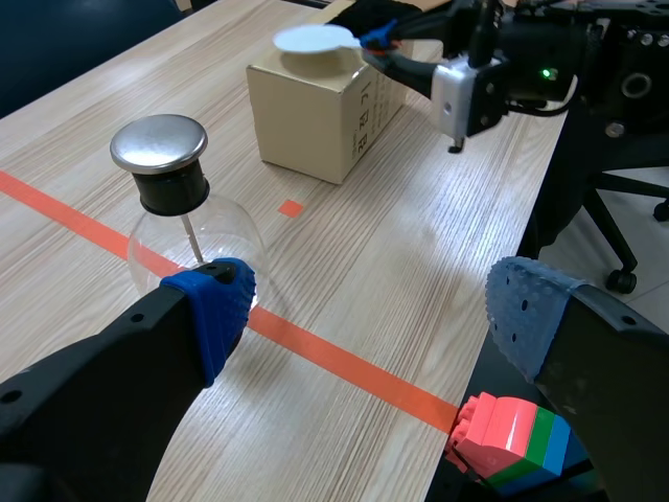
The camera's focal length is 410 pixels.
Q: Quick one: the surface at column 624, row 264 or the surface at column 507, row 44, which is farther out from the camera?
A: the surface at column 624, row 264
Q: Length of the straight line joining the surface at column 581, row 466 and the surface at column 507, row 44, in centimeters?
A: 24.7 cm
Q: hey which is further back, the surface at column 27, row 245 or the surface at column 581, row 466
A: the surface at column 27, row 245
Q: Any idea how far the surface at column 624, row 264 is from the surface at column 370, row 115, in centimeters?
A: 114.8 cm
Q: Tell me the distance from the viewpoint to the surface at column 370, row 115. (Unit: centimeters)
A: 41.4 cm
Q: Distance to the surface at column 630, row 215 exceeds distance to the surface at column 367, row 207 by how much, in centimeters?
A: 101.1 cm
